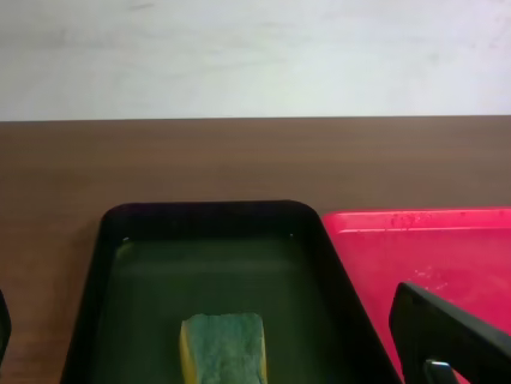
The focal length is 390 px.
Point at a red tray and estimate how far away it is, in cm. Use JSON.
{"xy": [496, 258], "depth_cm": 35.4}
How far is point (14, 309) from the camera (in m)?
0.301
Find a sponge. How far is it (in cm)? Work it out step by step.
Position in the image: (221, 337)
Edges: (180, 348), (264, 348)
Size in the image = 264 - 180 = 84 px
True size ~ 5.3 cm
Depth = focal length * true size / size in the image = 390 * 5.3 / 84 = 24.6 cm
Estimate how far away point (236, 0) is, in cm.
55.4
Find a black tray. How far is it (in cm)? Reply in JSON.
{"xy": [192, 258], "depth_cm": 34.5}
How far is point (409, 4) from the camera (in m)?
0.569
